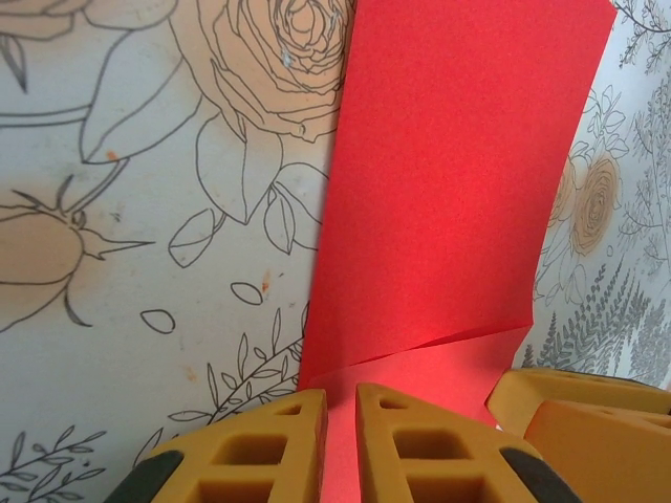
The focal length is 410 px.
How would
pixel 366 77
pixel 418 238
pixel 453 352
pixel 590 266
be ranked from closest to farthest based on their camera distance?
pixel 366 77, pixel 418 238, pixel 453 352, pixel 590 266

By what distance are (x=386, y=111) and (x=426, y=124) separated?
0.040 ft

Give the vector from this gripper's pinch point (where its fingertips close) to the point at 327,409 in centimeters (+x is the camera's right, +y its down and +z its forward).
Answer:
(-0.3, 0.2, 0.2)

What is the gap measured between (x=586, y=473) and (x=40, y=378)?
0.115 m

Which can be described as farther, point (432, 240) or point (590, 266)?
point (590, 266)

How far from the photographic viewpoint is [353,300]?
91mm

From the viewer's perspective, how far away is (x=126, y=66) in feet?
0.179

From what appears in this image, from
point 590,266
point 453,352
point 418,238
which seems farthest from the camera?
point 590,266

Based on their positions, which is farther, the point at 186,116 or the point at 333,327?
the point at 333,327

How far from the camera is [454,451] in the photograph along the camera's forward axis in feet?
0.227

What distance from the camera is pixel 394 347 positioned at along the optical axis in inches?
4.11

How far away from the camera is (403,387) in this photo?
0.366ft

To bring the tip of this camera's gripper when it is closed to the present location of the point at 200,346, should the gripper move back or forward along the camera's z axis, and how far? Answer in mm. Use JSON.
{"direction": "back", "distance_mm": 22}

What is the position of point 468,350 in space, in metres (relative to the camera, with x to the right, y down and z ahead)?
(0.043, 0.031, 0.128)

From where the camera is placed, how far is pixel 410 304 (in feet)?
0.340

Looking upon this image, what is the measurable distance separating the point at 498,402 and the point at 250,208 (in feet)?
0.396

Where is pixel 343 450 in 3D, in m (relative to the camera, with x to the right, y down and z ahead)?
(0.003, 0.050, 0.103)

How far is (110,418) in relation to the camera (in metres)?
0.065

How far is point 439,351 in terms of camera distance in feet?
0.388

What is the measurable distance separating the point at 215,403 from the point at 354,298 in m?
0.035

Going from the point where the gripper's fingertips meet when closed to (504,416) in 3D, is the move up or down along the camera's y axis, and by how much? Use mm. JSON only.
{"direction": "down", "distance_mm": 23}

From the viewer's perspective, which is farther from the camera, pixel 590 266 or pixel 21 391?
pixel 590 266

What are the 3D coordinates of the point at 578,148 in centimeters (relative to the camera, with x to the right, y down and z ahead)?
(8.5, -3.6, 14.1)

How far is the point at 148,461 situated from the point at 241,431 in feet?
0.050

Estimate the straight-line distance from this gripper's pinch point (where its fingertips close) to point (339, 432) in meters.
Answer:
0.011

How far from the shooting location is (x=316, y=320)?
8.6 cm

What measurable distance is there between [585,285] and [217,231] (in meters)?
0.171
